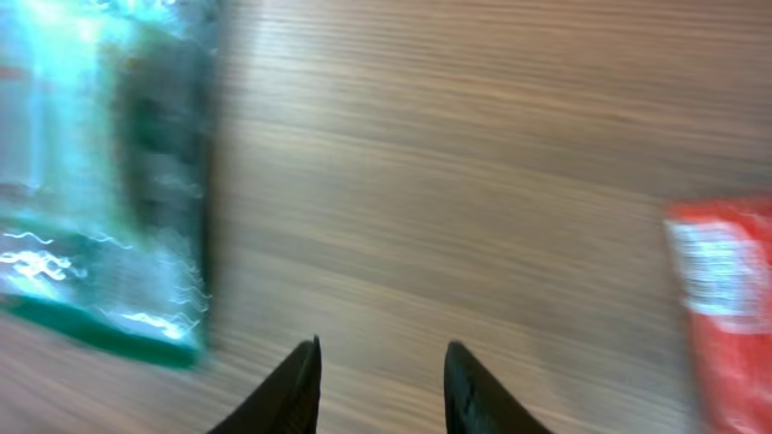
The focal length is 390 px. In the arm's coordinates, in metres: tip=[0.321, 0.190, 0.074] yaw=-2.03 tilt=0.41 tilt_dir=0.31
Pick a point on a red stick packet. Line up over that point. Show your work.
Red stick packet: pixel (719, 229)
Spot straight below the gripper: (437, 268)
Error right in the image ≈ 0.101 m
Error up in the image ≈ 0.024 m
Image right, in the arm's axes = (cos(yaw), sin(yaw)) = (cos(-2.03), sin(-2.03)) = (-0.443, -0.896)
Image up, in the arm's axes = (-sin(yaw), cos(yaw)) = (0.896, -0.443)
Move = error right × image right + error up × image up = 0.101 × (-0.443, -0.896) + 0.024 × (0.896, -0.443) = (-0.023, -0.101) m
New position = tip + move = (0.321, 0.190) + (-0.023, -0.101) = (0.298, 0.089) m
Length of the move = √((-0.023)² + (-0.101)²) = 0.104 m
Lined up before moving (within 0.02 m)? 0.104 ≥ 0.02, so no
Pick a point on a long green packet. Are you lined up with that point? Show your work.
Long green packet: pixel (109, 60)
Spot straight below the gripper: (437, 268)
Error right in the image ≈ -0.169 m
Error up in the image ≈ 0.100 m
Image right, in the arm's axes = (cos(yaw), sin(yaw)) = (cos(-2.03), sin(-2.03)) = (-0.443, -0.896)
Image up, in the arm's axes = (-sin(yaw), cos(yaw)) = (0.896, -0.443)
Move = error right × image right + error up × image up = -0.169 × (-0.443, -0.896) + 0.100 × (0.896, -0.443) = (0.164, 0.107) m
New position = tip + move = (0.321, 0.190) + (0.164, 0.107) = (0.485, 0.297) m
Length of the move = √(0.164² + 0.107²) = 0.196 m
Lined up (within 0.02 m)? 0.196 ≥ 0.02, so no
